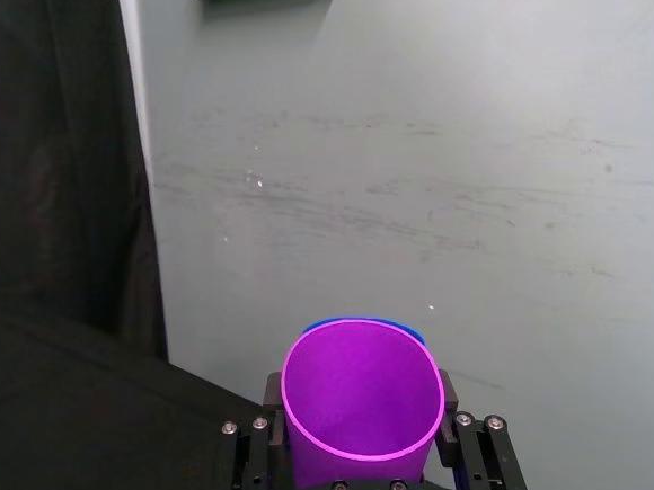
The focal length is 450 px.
Find the distance between pixel (x=280, y=408) and pixel (x=106, y=430).
a. 176 mm b. 353 mm c. 707 mm d. 88 mm
b. 353 mm
Does pixel (x=106, y=430) lie beyond 200 mm of the camera?
a. Yes b. No
a. Yes
How much further from the lens than pixel (x=527, y=88) is pixel (x=364, y=92)?
a. 115 mm b. 68 mm
a. 115 mm
dist pixel (x=392, y=210) to pixel (x=364, y=92)?
a. 109 mm b. 170 mm c. 70 mm
b. 170 mm
How much distance separates the camera from pixel (x=392, y=210)?
a. 403 mm b. 636 mm
b. 636 mm
What depth does the camera see pixel (x=280, y=408) at?
a. 145 mm b. 409 mm c. 87 mm d. 244 mm
a. 145 mm
